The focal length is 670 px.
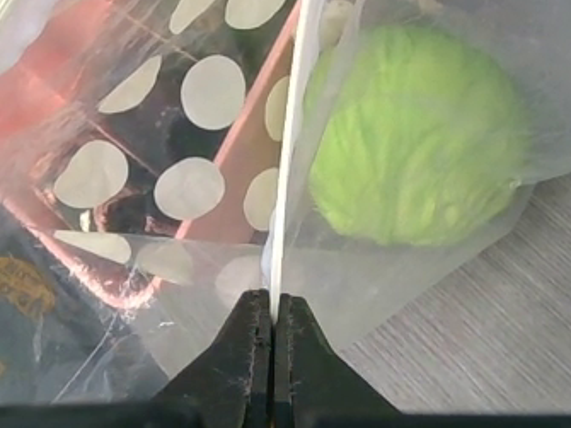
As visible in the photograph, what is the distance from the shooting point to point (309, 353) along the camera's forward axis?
0.10m

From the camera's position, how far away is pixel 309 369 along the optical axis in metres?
0.10

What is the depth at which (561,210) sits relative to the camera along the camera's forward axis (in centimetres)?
30.5

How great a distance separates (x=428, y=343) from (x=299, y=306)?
222 mm

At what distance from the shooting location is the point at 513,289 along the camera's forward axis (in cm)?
31.5

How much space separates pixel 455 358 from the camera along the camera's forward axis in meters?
0.33

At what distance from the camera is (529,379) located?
1.019 feet

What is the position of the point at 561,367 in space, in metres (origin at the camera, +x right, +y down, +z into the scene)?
(0.127, 0.071, 0.304)

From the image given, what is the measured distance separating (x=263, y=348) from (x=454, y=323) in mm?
241

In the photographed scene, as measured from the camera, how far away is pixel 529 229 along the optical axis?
0.31 meters

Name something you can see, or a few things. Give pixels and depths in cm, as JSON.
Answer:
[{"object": "bag", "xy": [253, 109], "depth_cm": 27.3}]

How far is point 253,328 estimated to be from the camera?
117 millimetres

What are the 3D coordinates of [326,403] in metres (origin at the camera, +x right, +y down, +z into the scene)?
(0.005, 0.024, 0.084)
